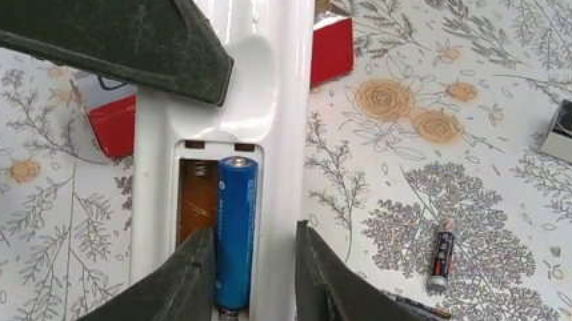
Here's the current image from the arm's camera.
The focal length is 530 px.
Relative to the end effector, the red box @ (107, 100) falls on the left.
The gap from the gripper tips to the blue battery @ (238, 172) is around 0.9 inches.
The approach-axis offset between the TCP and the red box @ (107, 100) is 6.1 inches.
